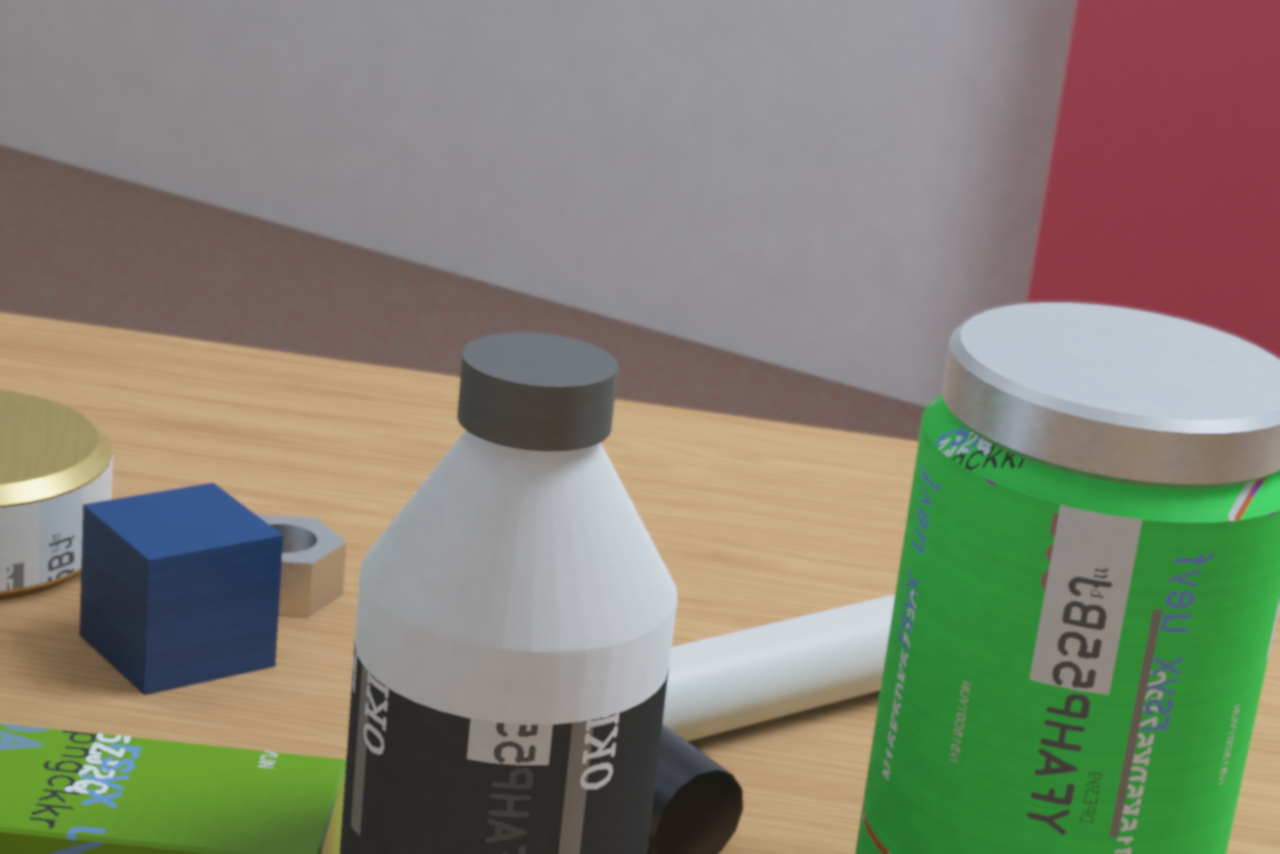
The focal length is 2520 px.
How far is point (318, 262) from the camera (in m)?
3.255
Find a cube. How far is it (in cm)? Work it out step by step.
Location: (179, 587)
Endpoints: (80, 605), (280, 572)
Apparent size = sqrt((280 - 80)**2 + (605 - 572)**2) = 203 px
Actual size ~ 5.7 cm
Depth = focal length * actual size / apparent size = 2520 * 5.7 / 203 = 70.8 cm
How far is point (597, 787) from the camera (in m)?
0.486
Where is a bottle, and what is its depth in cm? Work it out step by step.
Location: (512, 630)
Endpoints: (359, 587), (675, 610)
Apparent size = sqrt((675 - 359)**2 + (610 - 587)**2) = 317 px
Actual size ~ 6.1 cm
Depth = focal length * actual size / apparent size = 2520 * 6.1 / 317 = 48.5 cm
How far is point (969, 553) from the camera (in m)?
0.520
